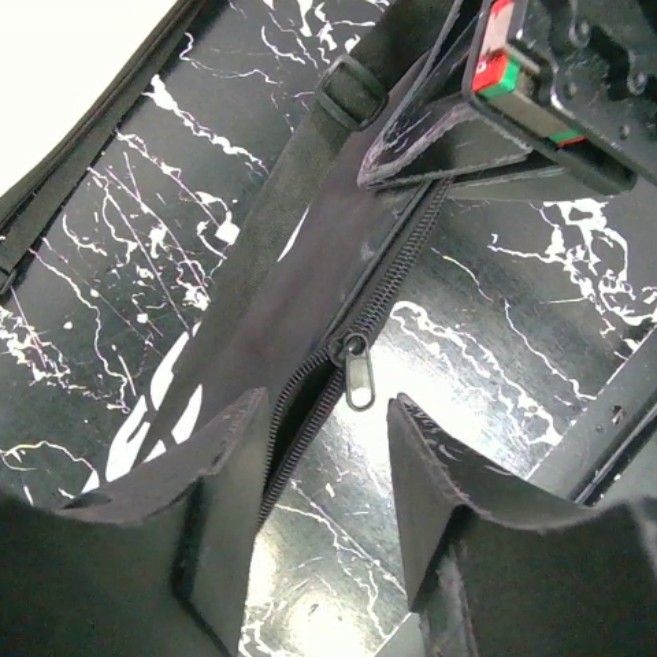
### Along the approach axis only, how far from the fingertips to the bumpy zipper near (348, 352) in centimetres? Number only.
2.3

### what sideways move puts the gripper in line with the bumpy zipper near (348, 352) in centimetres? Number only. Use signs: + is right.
0.7

